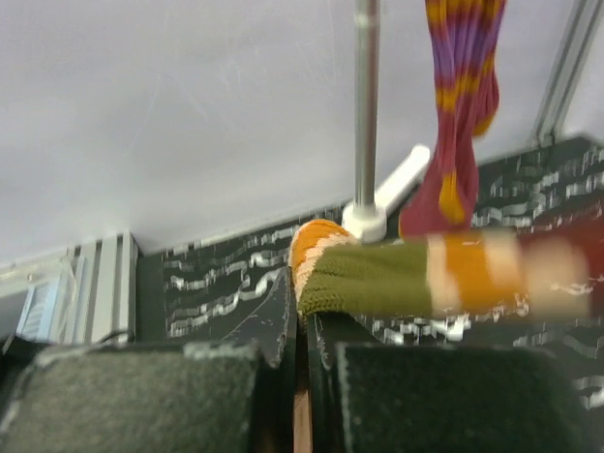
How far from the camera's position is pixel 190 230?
58.2 centimetres

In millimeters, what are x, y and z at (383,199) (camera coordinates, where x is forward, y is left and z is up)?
(517, -112, 36)

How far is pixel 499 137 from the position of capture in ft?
2.158

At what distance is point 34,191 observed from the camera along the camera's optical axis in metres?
0.479

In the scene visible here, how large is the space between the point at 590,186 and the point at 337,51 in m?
0.401

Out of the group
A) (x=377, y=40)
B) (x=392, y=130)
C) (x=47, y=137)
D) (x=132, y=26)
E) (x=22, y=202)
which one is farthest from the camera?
(x=392, y=130)

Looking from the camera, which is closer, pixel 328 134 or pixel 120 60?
pixel 120 60

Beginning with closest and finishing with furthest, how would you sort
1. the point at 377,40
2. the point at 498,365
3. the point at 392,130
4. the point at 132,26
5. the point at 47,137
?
the point at 498,365
the point at 377,40
the point at 132,26
the point at 47,137
the point at 392,130

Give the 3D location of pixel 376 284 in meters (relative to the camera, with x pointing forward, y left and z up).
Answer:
(0.100, -0.020, -0.015)

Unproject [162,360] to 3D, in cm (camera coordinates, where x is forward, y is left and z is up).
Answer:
(3.3, 1.2, -1.2)

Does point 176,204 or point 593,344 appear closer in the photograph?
point 593,344

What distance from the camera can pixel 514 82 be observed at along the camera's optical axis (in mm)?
597

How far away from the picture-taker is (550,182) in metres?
0.541

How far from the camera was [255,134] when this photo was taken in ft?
1.697

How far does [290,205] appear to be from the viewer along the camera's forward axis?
60.2 cm

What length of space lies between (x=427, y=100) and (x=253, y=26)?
0.283 m

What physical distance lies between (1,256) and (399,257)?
604 millimetres

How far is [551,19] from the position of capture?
0.549 m

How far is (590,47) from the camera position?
22.57 inches

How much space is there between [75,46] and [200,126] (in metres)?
0.153

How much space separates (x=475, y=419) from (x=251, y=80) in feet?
1.617

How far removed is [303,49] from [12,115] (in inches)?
13.44

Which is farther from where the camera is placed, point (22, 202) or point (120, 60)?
point (22, 202)
